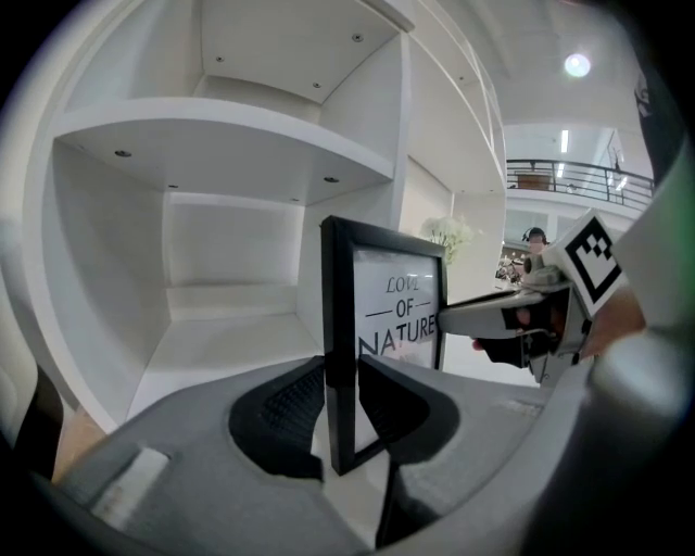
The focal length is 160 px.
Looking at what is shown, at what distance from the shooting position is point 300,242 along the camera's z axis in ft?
1.114

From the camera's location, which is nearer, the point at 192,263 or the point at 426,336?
the point at 426,336

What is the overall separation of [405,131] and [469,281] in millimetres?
724

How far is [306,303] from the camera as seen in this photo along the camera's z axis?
316 mm

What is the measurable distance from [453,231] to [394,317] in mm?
376

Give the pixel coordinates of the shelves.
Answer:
(218, 130)

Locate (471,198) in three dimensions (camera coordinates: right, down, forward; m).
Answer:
(0.576, -0.352, 0.592)

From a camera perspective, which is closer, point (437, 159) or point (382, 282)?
point (382, 282)

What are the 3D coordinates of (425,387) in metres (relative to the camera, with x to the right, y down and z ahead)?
(0.036, 0.050, 0.061)

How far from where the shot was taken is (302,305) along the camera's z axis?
1.090ft

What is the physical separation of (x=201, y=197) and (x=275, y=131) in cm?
25.7

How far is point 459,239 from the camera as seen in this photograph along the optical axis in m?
0.392

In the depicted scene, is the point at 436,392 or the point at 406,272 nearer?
the point at 436,392

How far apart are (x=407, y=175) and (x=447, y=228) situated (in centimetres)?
24.6

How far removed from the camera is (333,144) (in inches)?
3.80

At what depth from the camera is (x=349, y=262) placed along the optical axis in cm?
10.6

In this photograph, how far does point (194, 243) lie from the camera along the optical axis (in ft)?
0.761

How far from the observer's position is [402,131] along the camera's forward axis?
124 mm
